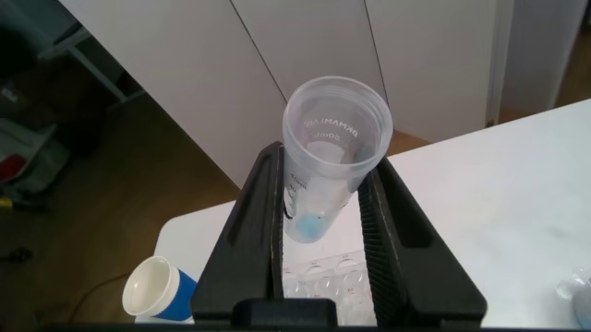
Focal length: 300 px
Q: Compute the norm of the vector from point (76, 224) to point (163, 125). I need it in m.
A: 0.99
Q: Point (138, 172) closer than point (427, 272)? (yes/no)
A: No.
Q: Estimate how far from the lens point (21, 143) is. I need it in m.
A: 2.65
